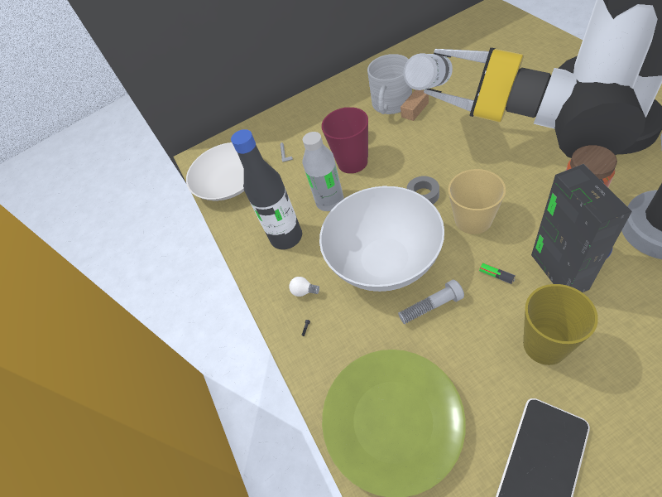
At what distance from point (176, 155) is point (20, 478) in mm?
658

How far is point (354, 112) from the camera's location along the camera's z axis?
82.8cm

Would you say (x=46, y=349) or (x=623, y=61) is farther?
(x=46, y=349)

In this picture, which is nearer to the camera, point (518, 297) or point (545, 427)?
point (545, 427)

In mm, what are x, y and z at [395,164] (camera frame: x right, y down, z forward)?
(122, -159, 860)

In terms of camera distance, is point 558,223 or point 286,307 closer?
point 558,223

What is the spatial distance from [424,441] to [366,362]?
12.5cm

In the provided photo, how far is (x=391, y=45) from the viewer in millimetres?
1111

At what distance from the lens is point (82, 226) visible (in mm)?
2270

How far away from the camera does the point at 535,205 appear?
0.746m

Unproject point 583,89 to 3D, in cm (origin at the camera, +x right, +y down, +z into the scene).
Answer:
(35.6, -22.5, 63.9)

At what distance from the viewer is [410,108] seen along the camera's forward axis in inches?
35.49

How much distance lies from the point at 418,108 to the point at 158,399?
0.925 metres

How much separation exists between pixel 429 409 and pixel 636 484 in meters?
0.237

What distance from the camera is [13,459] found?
0.573 metres

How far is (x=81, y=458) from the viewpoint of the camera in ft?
2.320

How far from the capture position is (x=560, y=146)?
67.4 centimetres
